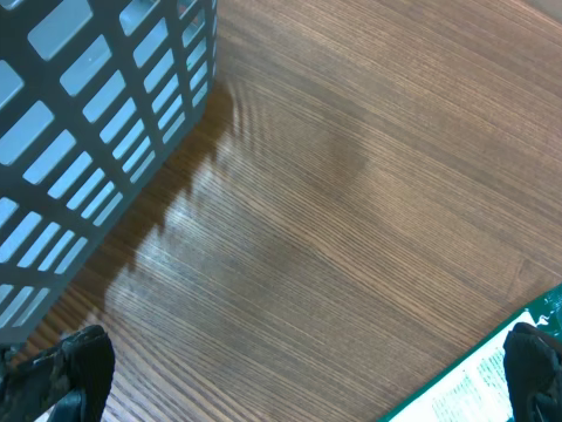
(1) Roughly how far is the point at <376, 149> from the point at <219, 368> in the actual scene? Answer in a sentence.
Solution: It's about 22.4 cm.
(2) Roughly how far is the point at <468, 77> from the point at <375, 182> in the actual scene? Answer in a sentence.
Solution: It's about 16.0 cm.
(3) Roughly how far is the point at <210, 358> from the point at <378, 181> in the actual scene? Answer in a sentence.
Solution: It's about 19.9 cm.
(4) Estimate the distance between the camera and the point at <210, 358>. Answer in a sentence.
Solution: I'd say 28.3 cm.
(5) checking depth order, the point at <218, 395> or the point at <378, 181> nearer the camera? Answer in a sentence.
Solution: The point at <218, 395> is closer to the camera.
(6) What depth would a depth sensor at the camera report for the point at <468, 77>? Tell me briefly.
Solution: Roughly 37.2 cm.
